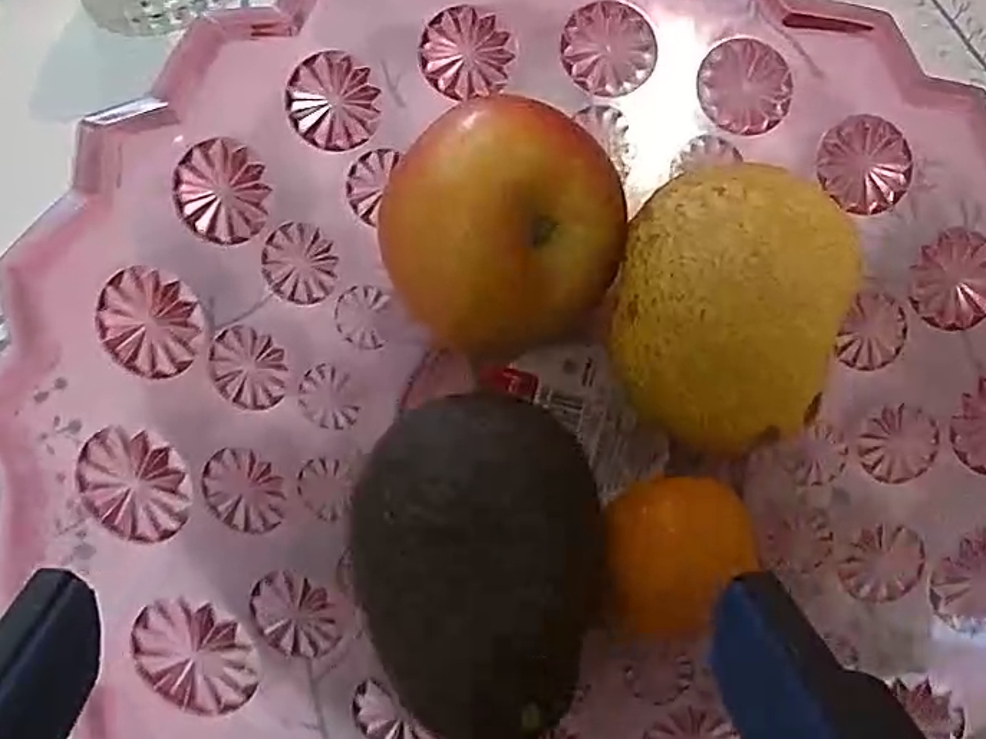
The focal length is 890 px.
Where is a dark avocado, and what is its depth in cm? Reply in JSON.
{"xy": [474, 505], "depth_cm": 17.4}
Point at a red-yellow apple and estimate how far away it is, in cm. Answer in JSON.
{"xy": [498, 227], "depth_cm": 20.5}
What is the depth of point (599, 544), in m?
0.182
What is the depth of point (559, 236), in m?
0.212
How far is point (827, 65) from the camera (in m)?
0.228
